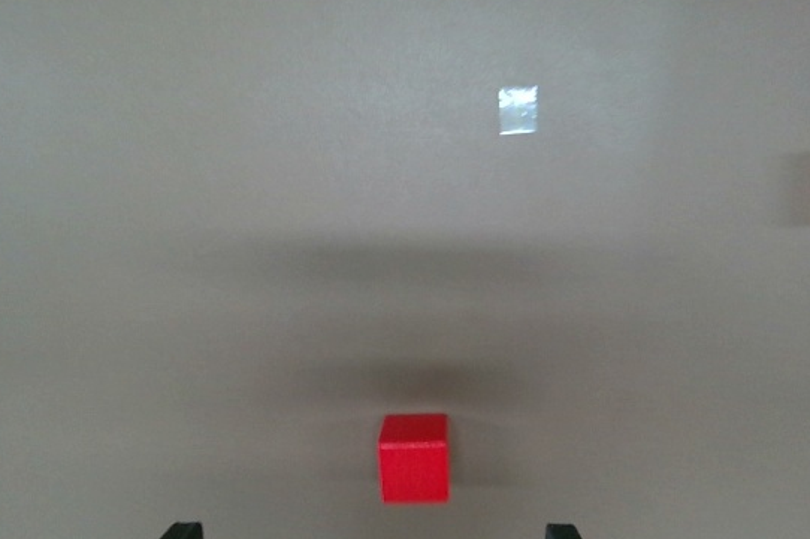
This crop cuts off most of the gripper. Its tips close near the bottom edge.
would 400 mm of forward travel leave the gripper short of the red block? No.
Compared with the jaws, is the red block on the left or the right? Right.
